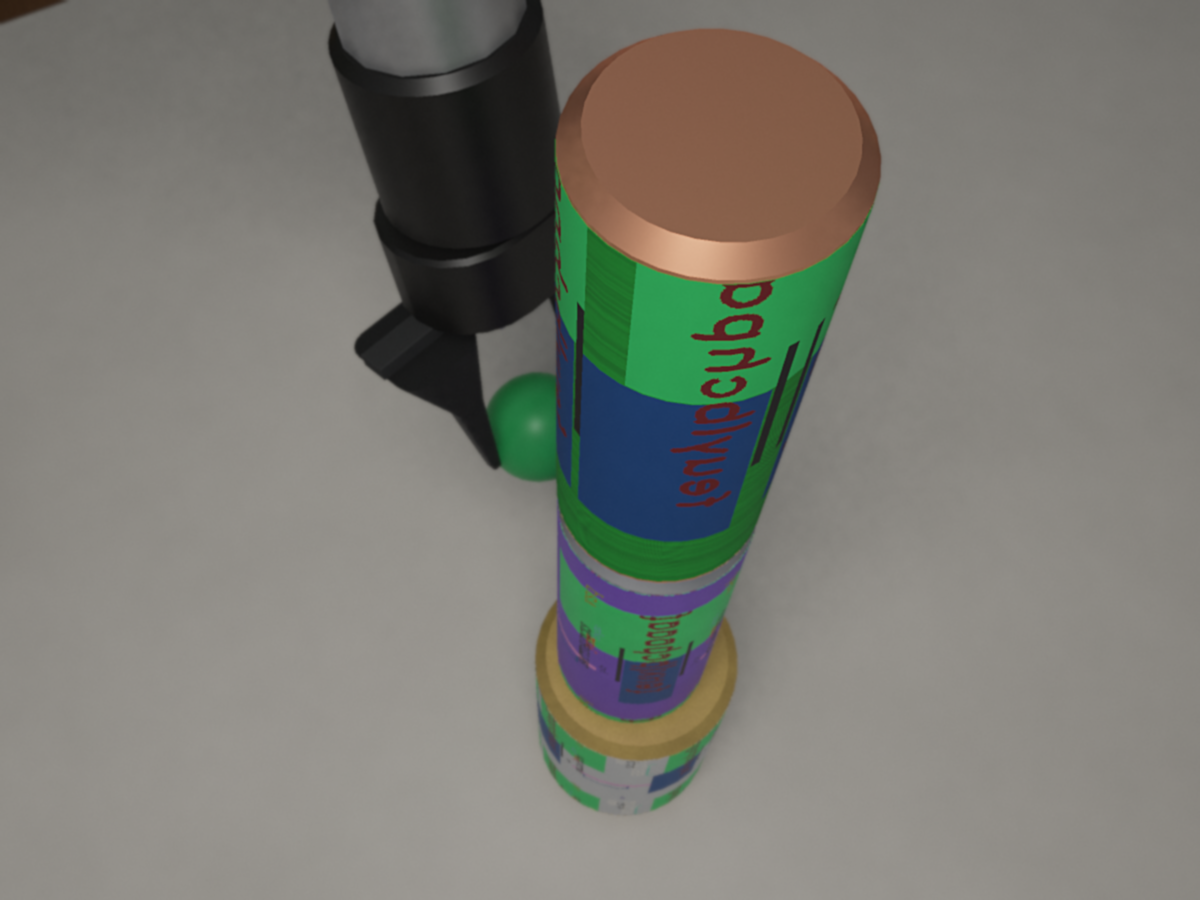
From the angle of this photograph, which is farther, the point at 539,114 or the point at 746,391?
the point at 539,114

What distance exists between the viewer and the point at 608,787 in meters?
0.455

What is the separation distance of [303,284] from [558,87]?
0.650ft

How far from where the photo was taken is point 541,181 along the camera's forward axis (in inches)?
13.02

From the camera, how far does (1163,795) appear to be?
1.695 ft

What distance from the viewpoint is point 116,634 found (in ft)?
1.756

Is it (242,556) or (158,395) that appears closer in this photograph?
(242,556)

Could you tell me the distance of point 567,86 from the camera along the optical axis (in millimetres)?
701

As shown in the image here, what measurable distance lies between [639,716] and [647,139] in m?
0.256

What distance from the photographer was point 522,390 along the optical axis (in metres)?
0.441

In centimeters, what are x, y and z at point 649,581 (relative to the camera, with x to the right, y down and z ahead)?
(1.2, 3.2, 29.0)

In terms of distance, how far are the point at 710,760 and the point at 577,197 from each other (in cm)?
38.0

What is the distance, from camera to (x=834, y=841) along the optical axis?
503 millimetres

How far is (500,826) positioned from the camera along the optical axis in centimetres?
50.2

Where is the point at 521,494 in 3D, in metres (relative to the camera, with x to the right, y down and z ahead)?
(-0.038, 0.022, 0.575)

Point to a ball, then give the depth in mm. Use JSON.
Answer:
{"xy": [526, 426], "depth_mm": 436}

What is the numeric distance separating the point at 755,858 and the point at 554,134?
12.66 inches

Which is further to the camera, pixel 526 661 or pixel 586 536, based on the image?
pixel 526 661
